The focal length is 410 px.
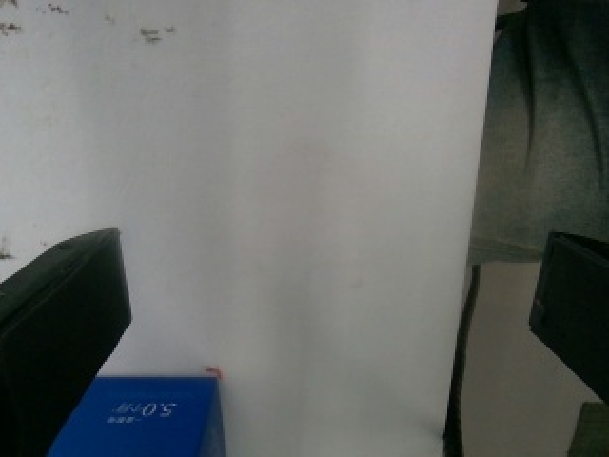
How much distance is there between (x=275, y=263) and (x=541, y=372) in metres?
1.09

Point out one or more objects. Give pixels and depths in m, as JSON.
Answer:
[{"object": "box", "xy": [141, 419], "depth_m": 0.216}]

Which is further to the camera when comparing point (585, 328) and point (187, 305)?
point (187, 305)

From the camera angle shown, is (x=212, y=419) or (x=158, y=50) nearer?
(x=158, y=50)

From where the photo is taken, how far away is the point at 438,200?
0.22 metres

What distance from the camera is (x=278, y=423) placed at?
26.4cm

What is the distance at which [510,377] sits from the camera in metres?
1.06

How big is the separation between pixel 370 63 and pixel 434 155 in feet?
0.19

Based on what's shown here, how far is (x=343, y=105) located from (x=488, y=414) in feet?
3.74

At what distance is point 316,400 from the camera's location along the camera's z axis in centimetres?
25.9

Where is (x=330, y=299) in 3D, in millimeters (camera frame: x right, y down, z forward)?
(14, 41, 238)

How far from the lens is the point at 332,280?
0.23 m

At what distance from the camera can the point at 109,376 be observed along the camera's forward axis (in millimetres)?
248

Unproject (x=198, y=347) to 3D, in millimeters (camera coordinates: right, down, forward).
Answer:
(-63, 71, 244)

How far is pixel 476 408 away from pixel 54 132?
1173 mm

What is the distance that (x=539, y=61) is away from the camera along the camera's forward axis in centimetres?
34.0

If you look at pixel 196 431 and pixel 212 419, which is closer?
pixel 196 431

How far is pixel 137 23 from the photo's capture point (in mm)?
190
